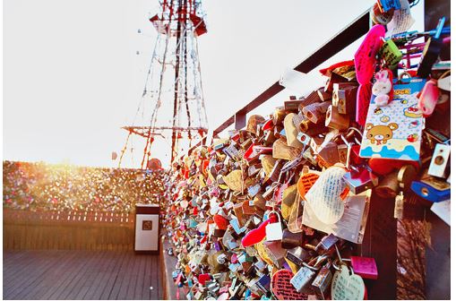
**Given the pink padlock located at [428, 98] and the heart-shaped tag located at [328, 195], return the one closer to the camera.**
The pink padlock

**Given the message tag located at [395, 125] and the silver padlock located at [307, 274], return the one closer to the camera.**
The message tag

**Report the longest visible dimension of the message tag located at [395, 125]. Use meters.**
Around 0.122 meters

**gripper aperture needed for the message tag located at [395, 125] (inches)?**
Around 3.2 inches

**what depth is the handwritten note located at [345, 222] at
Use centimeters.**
Around 95.1 centimeters

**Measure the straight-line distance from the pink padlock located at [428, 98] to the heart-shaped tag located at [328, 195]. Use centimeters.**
Around 24.1 centimeters

